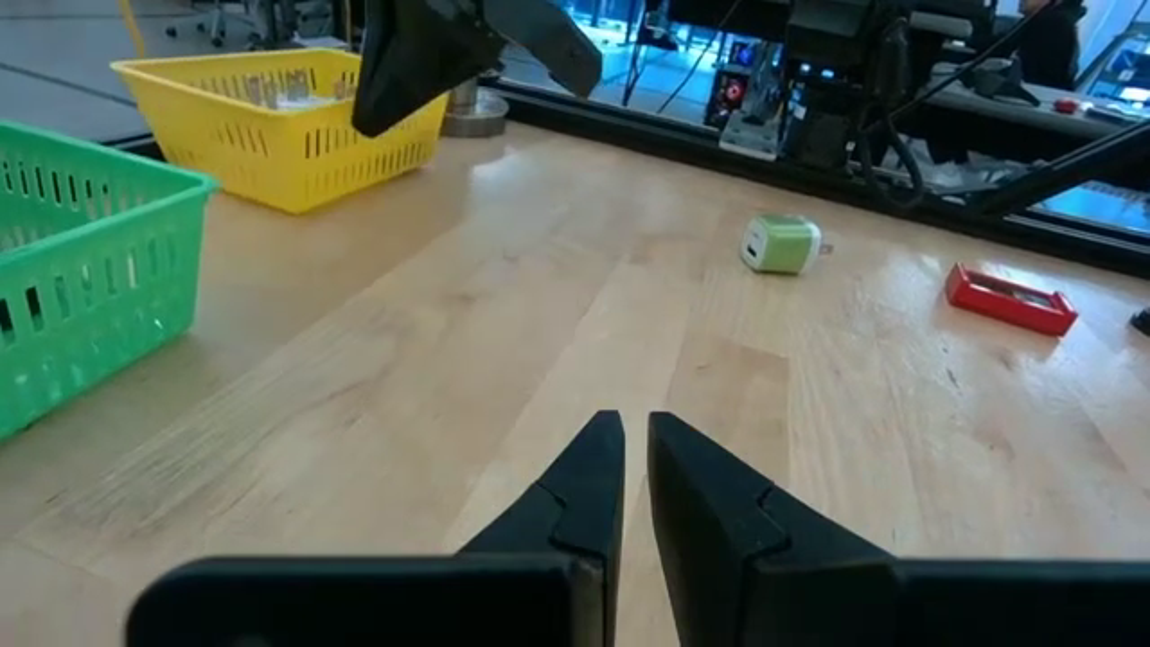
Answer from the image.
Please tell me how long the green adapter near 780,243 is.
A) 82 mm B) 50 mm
B)
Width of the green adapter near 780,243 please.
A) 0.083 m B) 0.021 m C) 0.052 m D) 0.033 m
D)
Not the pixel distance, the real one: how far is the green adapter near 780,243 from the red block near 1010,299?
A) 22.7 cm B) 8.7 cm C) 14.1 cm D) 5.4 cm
C)
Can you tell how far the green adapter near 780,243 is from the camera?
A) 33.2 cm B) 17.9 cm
A)
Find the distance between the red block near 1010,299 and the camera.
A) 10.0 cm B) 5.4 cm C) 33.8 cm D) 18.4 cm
C)
